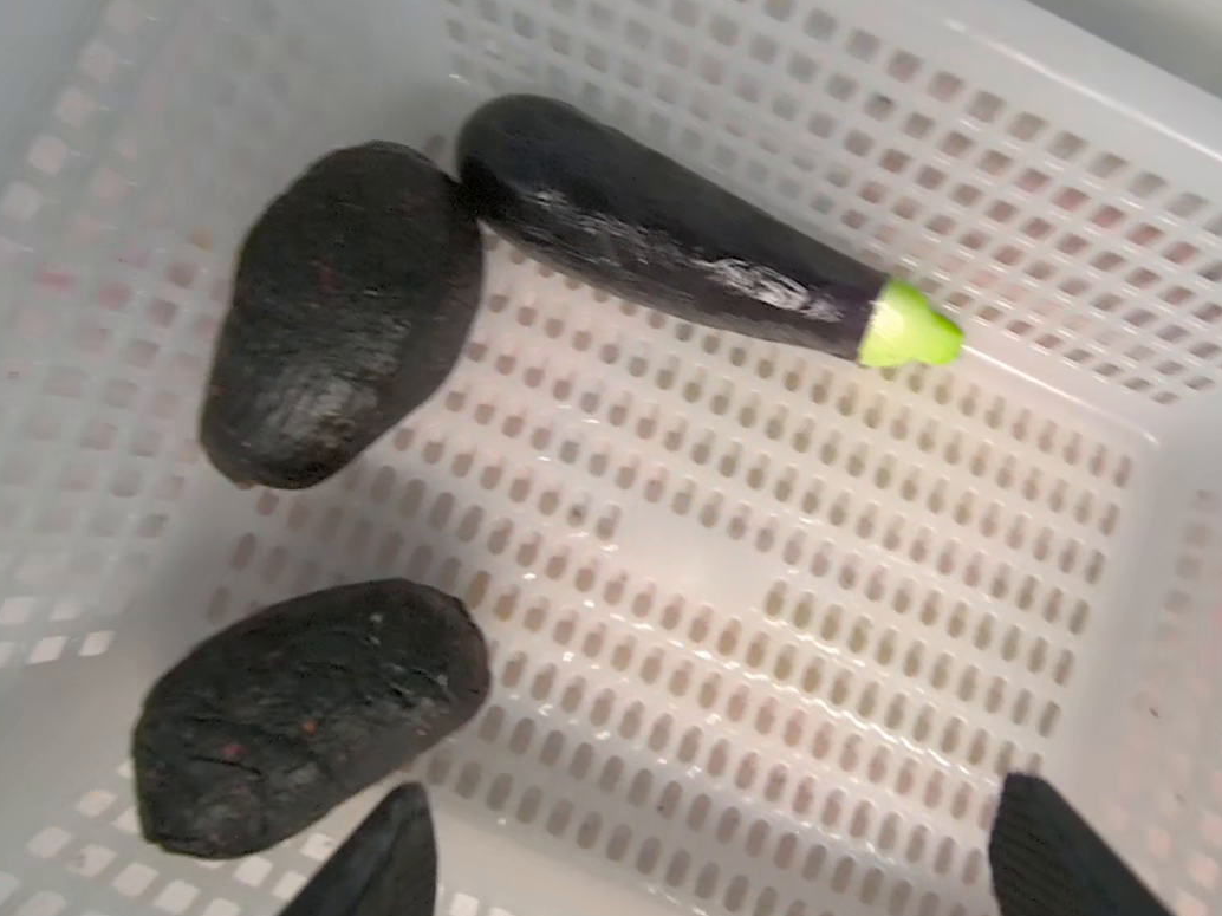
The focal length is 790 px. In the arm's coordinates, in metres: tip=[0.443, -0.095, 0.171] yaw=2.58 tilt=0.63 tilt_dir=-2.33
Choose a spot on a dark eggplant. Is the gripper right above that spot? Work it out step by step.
Dark eggplant: at (643, 228)
Where the gripper would land: (633, 610)
Gap right in the picture ~ 0.000 m
Gap up in the picture ~ 0.102 m
Picture right, in the arm's axes = (cos(yaw), sin(yaw)) = (cos(2.58), sin(2.58)) = (-0.846, 0.533)
Picture up, in the arm's axes = (-sin(yaw), cos(yaw)) = (-0.533, -0.846)
Move = gap right * picture right + gap up * picture up = 0.000 * (-0.846, 0.533) + 0.102 * (-0.533, -0.846) = (-0.054, -0.086) m
Goal = tip + move = (0.443, -0.095) + (-0.054, -0.086) = (0.389, -0.181) m
Distance to move = sqrt((-0.054)**2 + (-0.086)**2) = 0.102 m
Lined up (within 0.02 m)? 0.102 >= 0.02, so no
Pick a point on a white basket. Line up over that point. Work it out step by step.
White basket: at (1210, 559)
Where the gripper would land: (633, 610)
Gap right in the picture ~ 0.171 m
Gap up in the picture ~ 0.014 m
Picture right, in the arm's axes = (cos(yaw), sin(yaw)) = (cos(2.58), sin(2.58)) = (-0.846, 0.533)
Picture up, in the arm's axes = (-sin(yaw), cos(yaw)) = (-0.533, -0.846)
Move = gap right * picture right + gap up * picture up = 0.171 * (-0.846, 0.533) + 0.014 * (-0.533, -0.846) = (-0.152, 0.079) m
Goal = tip + move = (0.443, -0.095) + (-0.152, 0.079) = (0.291, -0.016) m
Distance to move = sqrt((-0.152)**2 + 0.079**2) = 0.171 m
Lined up to begin with (within 0.02 m)? 0.171 >= 0.02, so no
